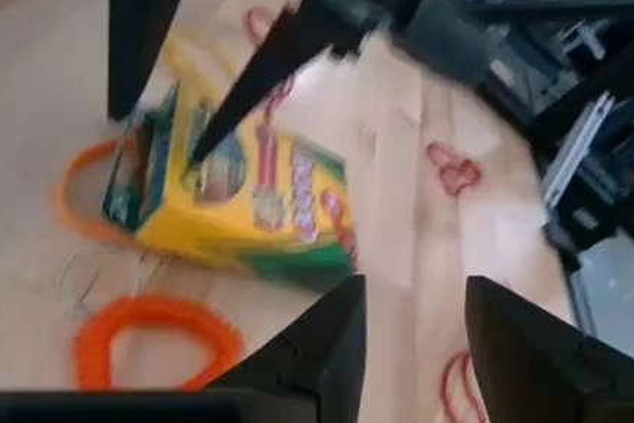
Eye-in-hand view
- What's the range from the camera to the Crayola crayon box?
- 7.6 in.
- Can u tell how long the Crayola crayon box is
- Roughly 4.0 in.
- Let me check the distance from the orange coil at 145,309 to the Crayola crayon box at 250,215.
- Approximately 2.1 in.
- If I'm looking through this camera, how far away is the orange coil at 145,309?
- Depth: 6.9 in.
